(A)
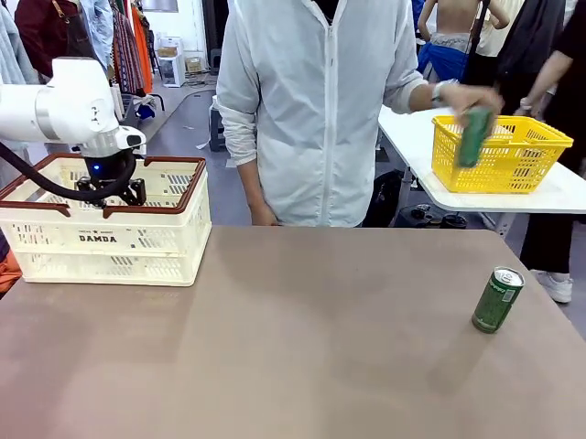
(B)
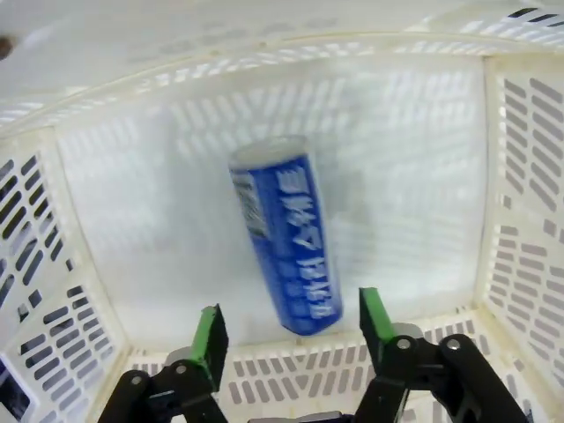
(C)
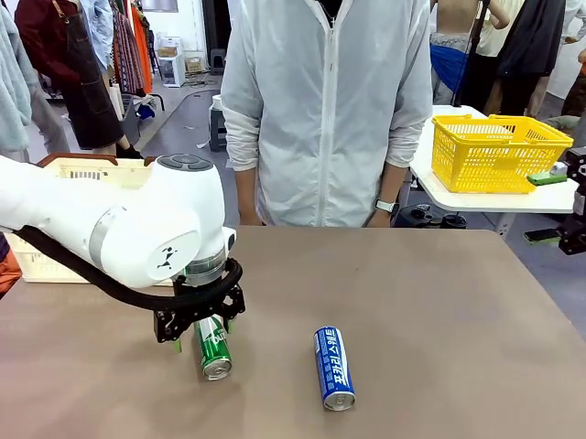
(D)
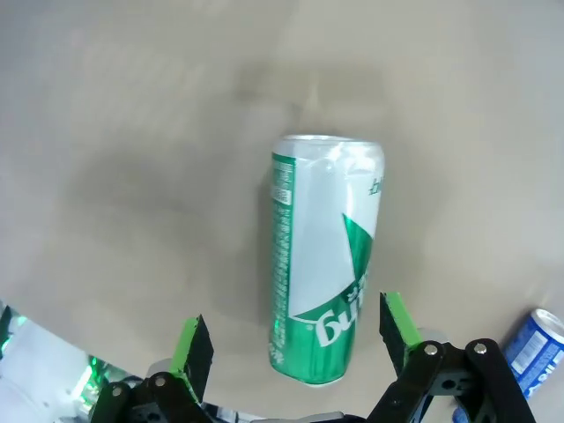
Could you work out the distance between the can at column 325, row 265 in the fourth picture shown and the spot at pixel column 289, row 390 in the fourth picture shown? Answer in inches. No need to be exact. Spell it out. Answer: six inches
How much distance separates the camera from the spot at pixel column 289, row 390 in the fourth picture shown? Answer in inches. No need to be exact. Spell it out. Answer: ten inches
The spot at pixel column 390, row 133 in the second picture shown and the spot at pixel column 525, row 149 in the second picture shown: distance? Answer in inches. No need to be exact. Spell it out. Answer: four inches
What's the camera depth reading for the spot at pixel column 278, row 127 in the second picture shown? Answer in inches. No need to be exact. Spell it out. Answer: nine inches
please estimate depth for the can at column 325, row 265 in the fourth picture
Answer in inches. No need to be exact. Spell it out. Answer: six inches
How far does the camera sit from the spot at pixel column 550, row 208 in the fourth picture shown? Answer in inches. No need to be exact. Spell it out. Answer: seven inches
